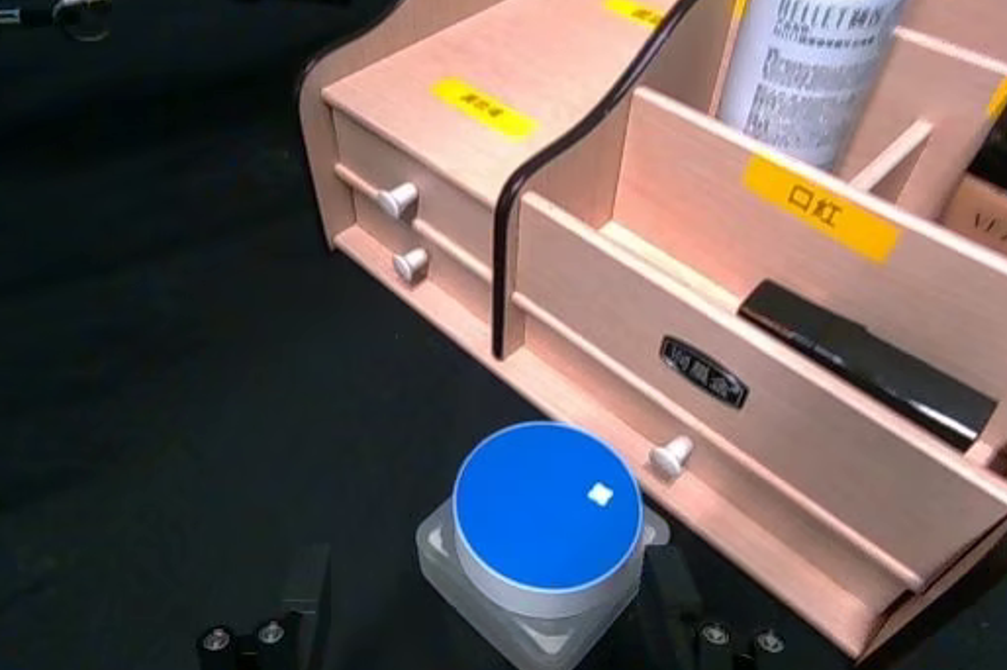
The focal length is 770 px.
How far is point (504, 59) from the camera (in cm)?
32.6
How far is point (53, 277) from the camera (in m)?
0.367
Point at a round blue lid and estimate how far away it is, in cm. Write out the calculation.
Location: (545, 500)
Edge pixels: (453, 506), (641, 506)
Size in pixels = 641 - 453 = 188 px
True size ≈ 5.3 cm
Distance = focal length × true size / size in pixels = 770 × 5.3 / 188 = 21.7 cm
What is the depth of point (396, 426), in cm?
30.4
